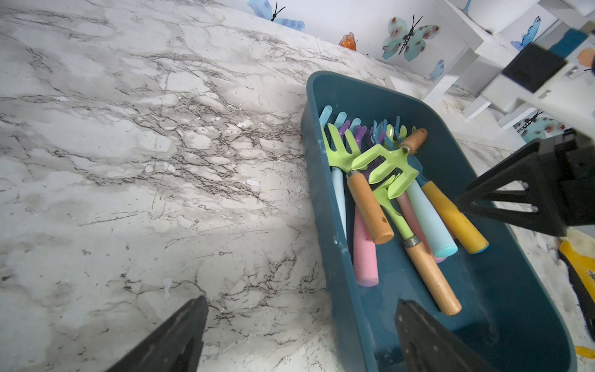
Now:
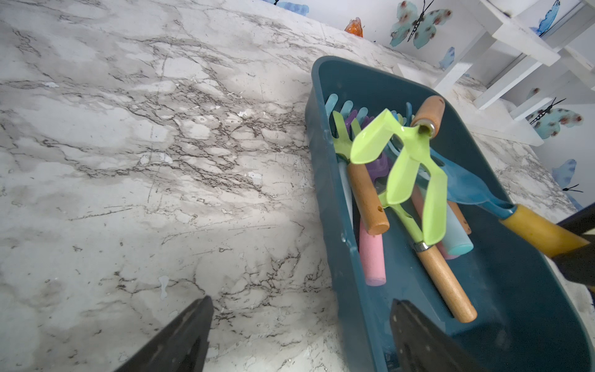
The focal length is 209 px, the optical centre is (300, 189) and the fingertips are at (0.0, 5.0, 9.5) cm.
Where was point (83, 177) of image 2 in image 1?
[92, 185]
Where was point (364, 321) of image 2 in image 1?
[355, 319]
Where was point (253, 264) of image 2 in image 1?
[252, 267]
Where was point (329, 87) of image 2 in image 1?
[323, 99]
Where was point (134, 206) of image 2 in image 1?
[139, 212]
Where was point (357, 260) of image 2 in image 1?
[348, 261]
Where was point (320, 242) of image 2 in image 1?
[315, 245]
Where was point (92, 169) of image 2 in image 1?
[100, 178]
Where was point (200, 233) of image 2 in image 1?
[202, 237]
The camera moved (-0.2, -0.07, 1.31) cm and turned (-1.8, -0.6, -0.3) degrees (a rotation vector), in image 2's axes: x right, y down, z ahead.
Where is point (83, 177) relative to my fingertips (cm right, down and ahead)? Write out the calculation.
In image 1: (92, 185)
Lens distortion: small
With the camera's turn undone = (92, 185) rotated by (1.8, 0.6, 0.3) degrees = (96, 177)
Parallax in x = 96 - 83 = 13 px
Pixels from centre = 96 - 300 = -204 px
Depth = (focal length · move right - pixels from centre · move ahead) / parallax = (209 · (-0.2) - (-204) · 1.31) / 13 = (-41.8 - (-267.24)) / 13 = 225.44 / 13 = 17.3 cm
Right of the camera = (x - centre x) · depth / focal length = (83 - 300) · 17.3 / 209 = -18.0 cm
Down from the camera = (y - centre y) · depth / focal length = (177 - 189) · 17.3 / 209 = -1.0 cm
From the fingertips = (right, down, depth) - fingertips = (-18.0, -1.0, 17.3) - (0.0, 5.0, 9.5) = (-18.0, -6.0, 7.8) cm
Would the fingertips close on that exact spot? no
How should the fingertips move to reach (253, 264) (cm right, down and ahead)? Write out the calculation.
In image 1: (252, 267)
Lens distortion: small
With the camera's turn undone = (252, 267) rotated by (1.8, 0.6, 0.3) degrees = (254, 259)
Parallax in y = 259 - 264 = -5 px, too small to triangulate
Depth by eye ≈ 18.9 cm
Right of the camera ≈ -4.2 cm
Down from the camera ≈ 6.4 cm
From the fingertips = (right, down, depth) - fingertips = (-4.2, 6.4, 18.9) - (0.0, 5.0, 9.5) = (-4.2, 1.4, 9.4) cm
Would the fingertips close on that exact spot? no
